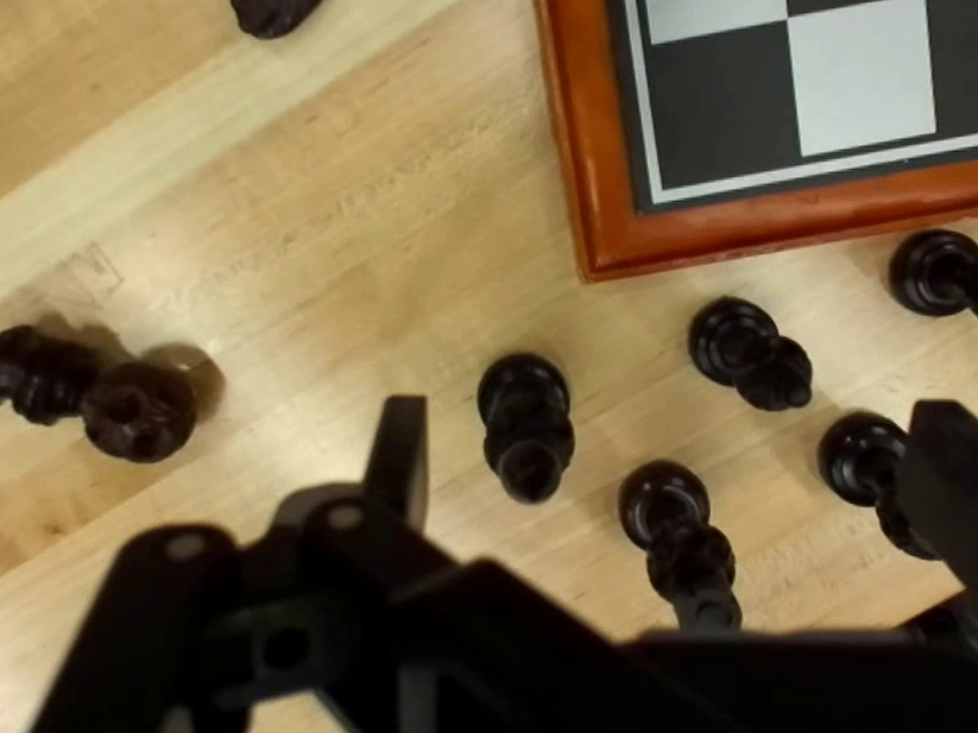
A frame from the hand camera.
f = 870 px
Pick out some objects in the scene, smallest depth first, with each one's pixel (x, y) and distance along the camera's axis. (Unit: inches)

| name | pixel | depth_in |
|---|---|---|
| black chess piece | [523, 400] | 9.7 |
| black chess piece | [734, 343] | 10.7 |
| black chess piece | [859, 457] | 11.1 |
| black chess piece | [664, 509] | 11.2 |

